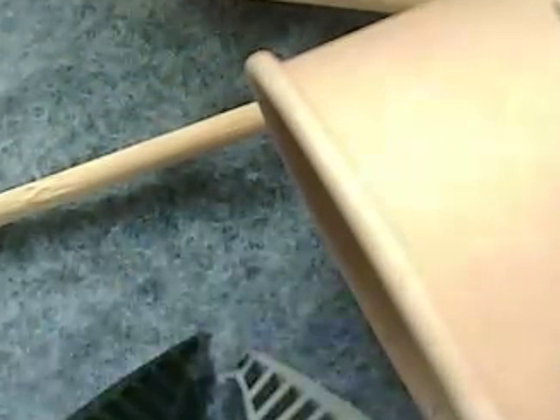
The distance from the camera to the chopstick @ (79, 177) comes out to 135 mm.
Of point (348, 350) and the cup @ (557, 256), the more distant from the viewpoint is point (348, 350).
From the look of it, point (221, 165) is 140 mm from the camera.
The 3D distance between the cup @ (557, 256) and the chopstick @ (79, 177) comes to 91 mm.
Relative to point (360, 168), point (168, 367) is further back by 51 mm.
Of point (165, 264) and point (458, 256), the lower depth value goes to point (458, 256).
